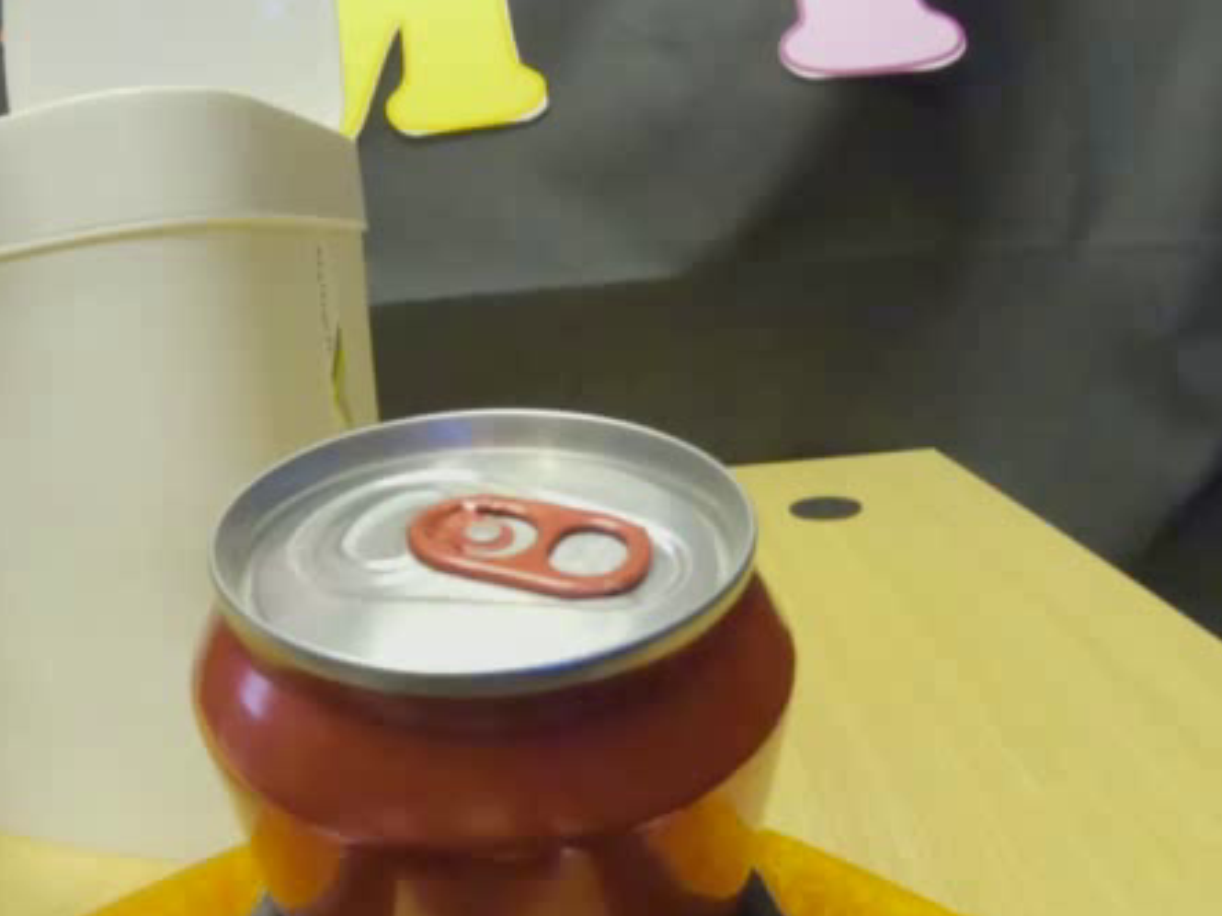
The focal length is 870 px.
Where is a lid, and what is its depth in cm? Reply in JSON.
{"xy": [473, 550], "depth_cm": 8.7}
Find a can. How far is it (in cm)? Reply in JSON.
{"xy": [497, 660], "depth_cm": 7.1}
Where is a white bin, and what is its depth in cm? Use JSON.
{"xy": [81, 274], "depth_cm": 22.6}
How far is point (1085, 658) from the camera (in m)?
0.341
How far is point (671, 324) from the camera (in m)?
0.719
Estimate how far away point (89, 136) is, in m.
0.214
